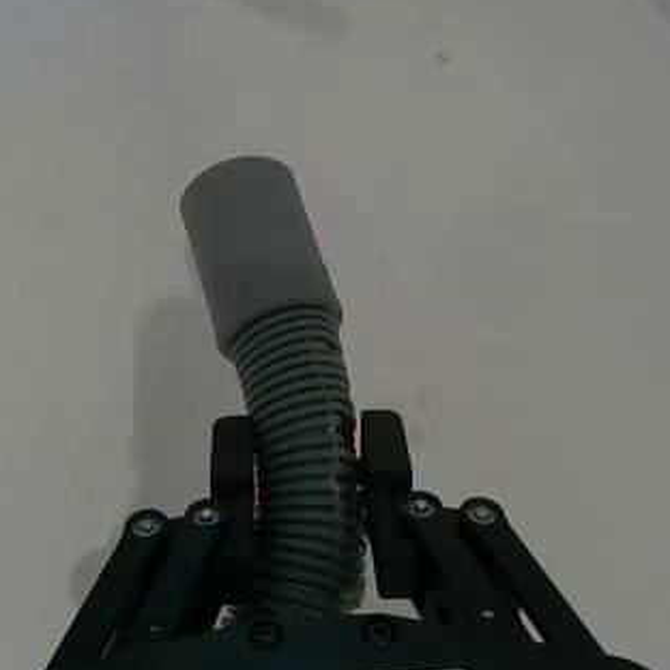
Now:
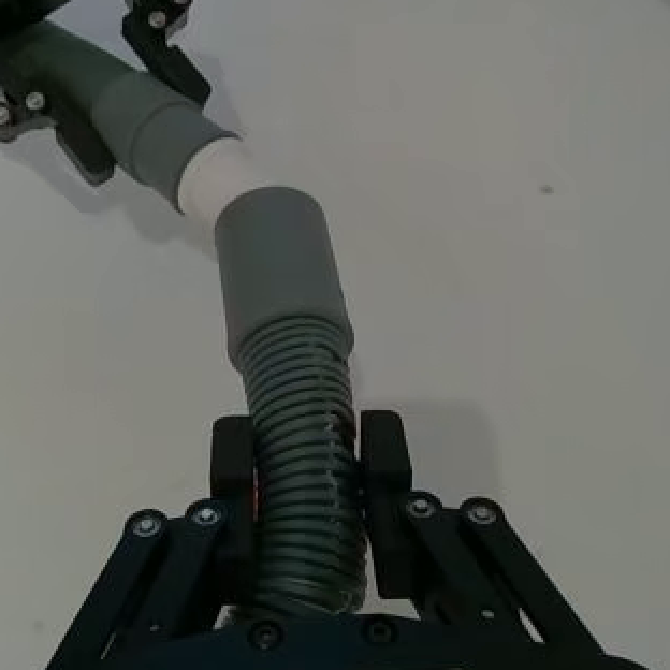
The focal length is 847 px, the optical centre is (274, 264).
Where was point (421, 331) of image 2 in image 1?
[322, 174]
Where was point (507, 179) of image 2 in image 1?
[412, 35]
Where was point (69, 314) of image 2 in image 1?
out of view
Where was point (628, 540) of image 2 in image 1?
[502, 379]
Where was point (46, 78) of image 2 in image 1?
moved
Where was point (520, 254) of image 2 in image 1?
[420, 109]
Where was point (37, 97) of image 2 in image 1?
moved
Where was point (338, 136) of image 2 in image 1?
out of view
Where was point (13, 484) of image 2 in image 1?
out of view
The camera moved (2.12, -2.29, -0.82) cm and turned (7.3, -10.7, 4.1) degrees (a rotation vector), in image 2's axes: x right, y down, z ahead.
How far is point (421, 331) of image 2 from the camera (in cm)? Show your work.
Same point in image 1: (322, 174)
Lens distortion: small
Corrected for the turn = (322, 174) rotated by (-7.3, 10.7, -4.1) degrees = (481, 272)
Parallax in x = 481 − 421 = 60 px
Pixels from centre = 481 − 274 = 207 px
Depth = (focal length × move right − pixels from centre × move ahead) ÷ parallax = (847 × 2.12 − 207 × (-0.82)) ÷ 60 = (1795.64 − (-169.74)) ÷ 60 = 1965.38 ÷ 60 = 32.8 cm
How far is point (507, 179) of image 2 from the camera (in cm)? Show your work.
Same point in image 1: (412, 35)
Lens distortion: small
Corrected for the turn = (412, 35) rotated by (-7.3, 10.7, -4.1) degrees = (562, 125)
Parallax in x = 562 − 507 = 55 px
Pixels from centre = 562 − 274 = 288 px
Depth = (focal length × move right − pixels from centre × move ahead) ÷ parallax = (847 × 2.12 − 288 × (-0.82)) ÷ 55 = (1795.64 − (-236.16)) ÷ 55 = 2031.8 ÷ 55 = 36.9 cm
